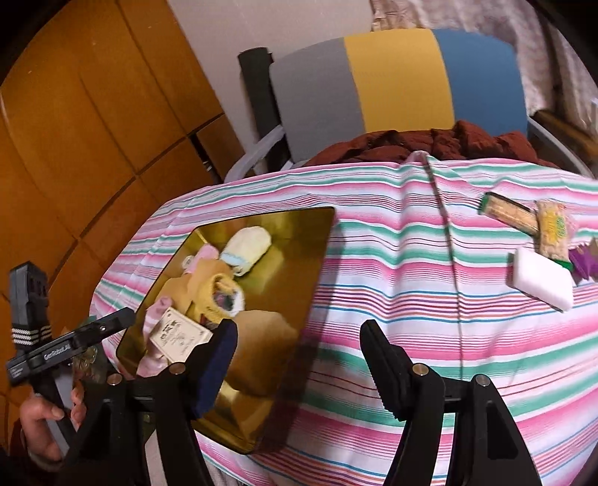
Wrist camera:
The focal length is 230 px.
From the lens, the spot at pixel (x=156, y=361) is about 23.2cm away.
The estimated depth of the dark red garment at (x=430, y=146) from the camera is 61.9cm.
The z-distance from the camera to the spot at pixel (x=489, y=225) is 23.4cm.
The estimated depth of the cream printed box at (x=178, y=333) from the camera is 21.4cm.
